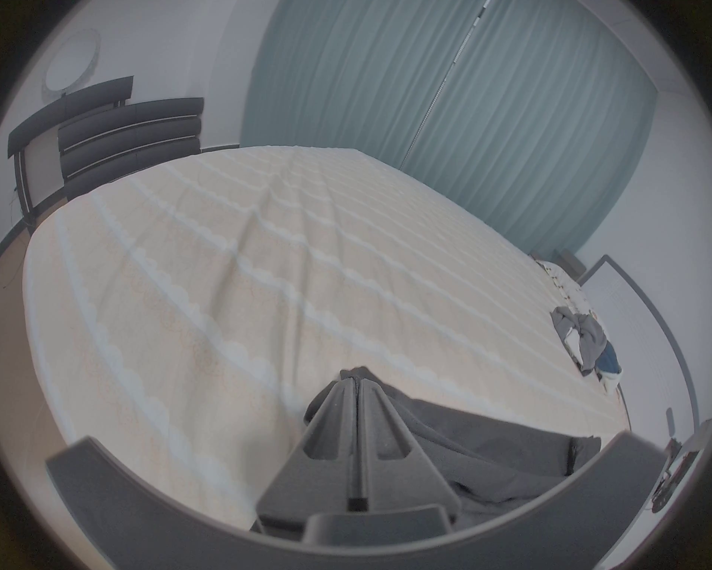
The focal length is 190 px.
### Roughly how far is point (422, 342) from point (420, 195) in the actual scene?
The segment joining point (422, 342) and point (420, 195) has a length of 73.2 cm.

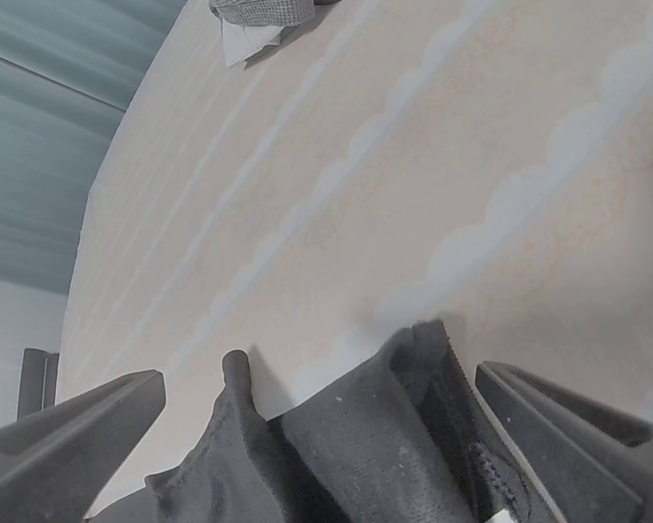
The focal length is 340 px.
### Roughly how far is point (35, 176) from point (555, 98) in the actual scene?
The segment joining point (35, 176) and point (555, 98) has a length of 209.3 cm.

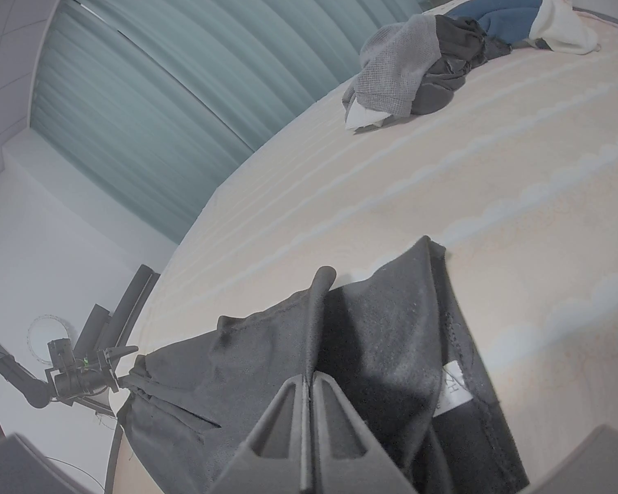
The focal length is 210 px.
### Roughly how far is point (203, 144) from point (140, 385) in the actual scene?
The segment joining point (203, 144) and point (140, 385) has a length of 175.5 cm.

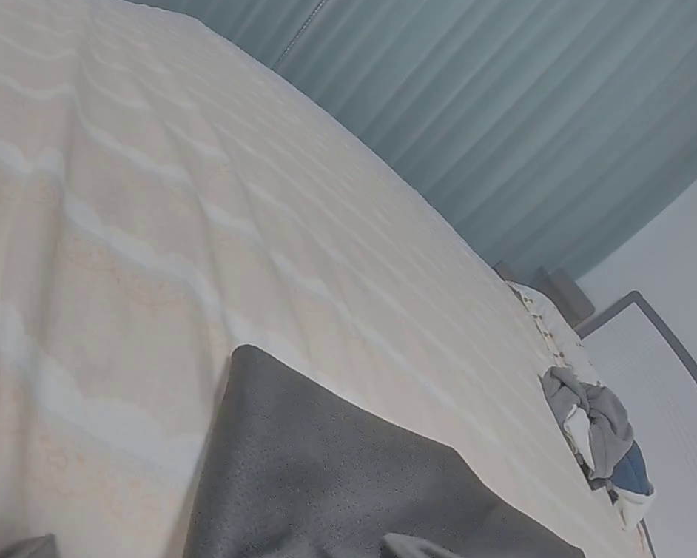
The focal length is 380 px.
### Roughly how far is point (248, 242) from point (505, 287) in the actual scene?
The segment joining point (248, 242) and point (505, 287) has a length of 141.6 cm.

